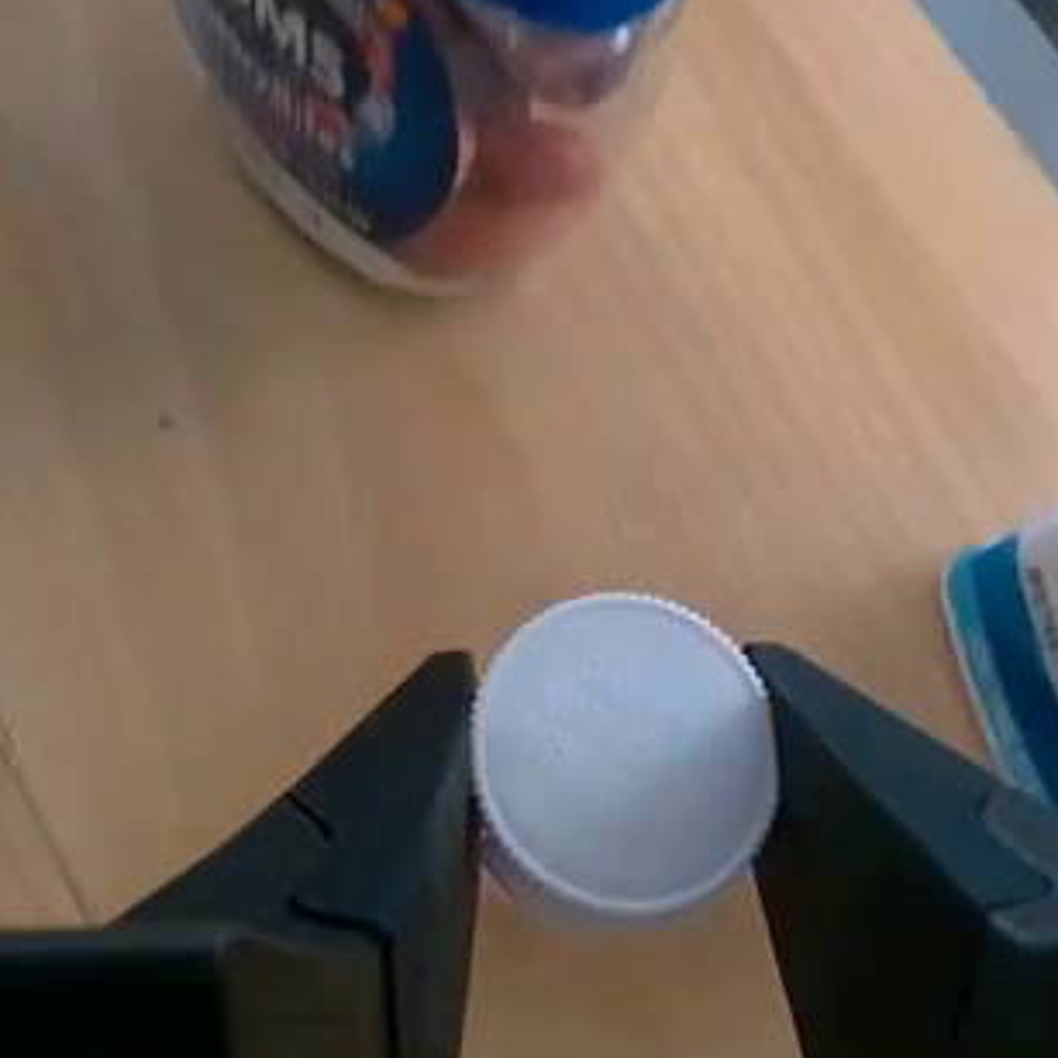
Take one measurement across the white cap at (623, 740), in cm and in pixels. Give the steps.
True span ≈ 2.6 cm
Edge pixels: (623, 594), (623, 921)
Span in pixels = 921 - 594 = 327 px
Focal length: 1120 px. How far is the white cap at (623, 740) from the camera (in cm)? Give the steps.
Depth = focal length · true span / span in pixels = 1120 · 2.6 / 327 = 8.9 cm
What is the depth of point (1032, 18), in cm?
160.6
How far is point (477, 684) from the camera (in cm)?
9.6
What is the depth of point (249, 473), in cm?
15.2
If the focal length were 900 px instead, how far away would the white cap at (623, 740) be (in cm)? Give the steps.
Depth = focal length · true span / span in pixels = 900 · 2.6 / 327 = 7.2 cm
